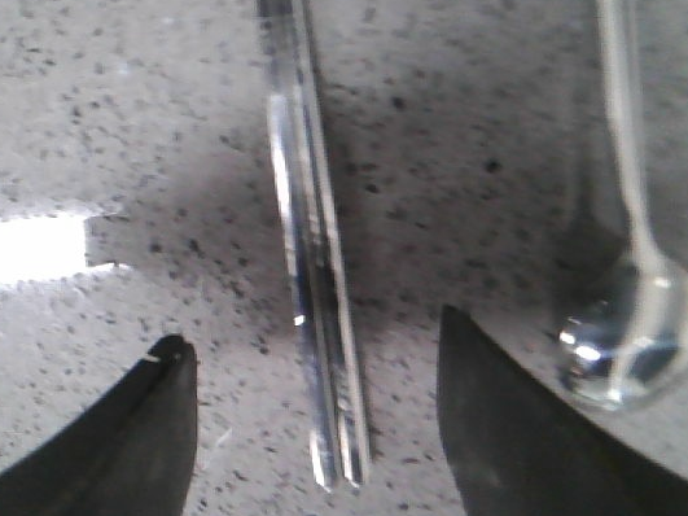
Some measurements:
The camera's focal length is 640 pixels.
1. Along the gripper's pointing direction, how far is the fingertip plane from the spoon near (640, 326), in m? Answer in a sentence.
Depth-wise, along the approach, the spoon near (640, 326) lies in front of the fingers by 0.045 metres.
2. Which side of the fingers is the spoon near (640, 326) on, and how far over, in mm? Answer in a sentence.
Lining my fingers up with the spoon near (640, 326) takes a sideways move of 81 millimetres right.
